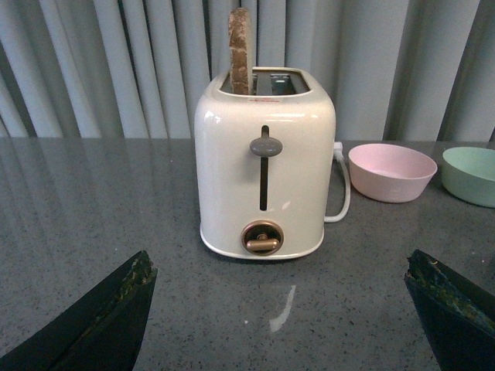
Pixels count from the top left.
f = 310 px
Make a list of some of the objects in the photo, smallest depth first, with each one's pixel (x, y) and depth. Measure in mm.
1. white toaster: [264, 158], 243 mm
2. bread slice: [240, 31], 287 mm
3. green bowl: [468, 172], 394 mm
4. pink bowl: [384, 172], 482 mm

